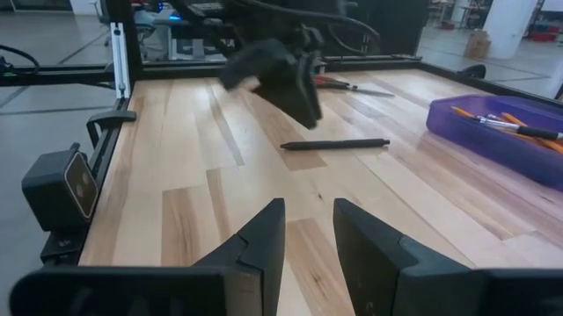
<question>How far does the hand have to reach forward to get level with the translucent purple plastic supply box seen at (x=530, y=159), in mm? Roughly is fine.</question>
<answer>204</answer>
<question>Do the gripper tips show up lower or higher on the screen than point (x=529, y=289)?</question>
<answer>higher</answer>
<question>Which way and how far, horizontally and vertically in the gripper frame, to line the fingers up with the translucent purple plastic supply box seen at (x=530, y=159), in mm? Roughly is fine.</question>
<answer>right: 270, down: 57</answer>
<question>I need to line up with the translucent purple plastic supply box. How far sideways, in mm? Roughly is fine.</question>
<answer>right: 270</answer>
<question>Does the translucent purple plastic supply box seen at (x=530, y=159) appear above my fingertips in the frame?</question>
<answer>yes</answer>
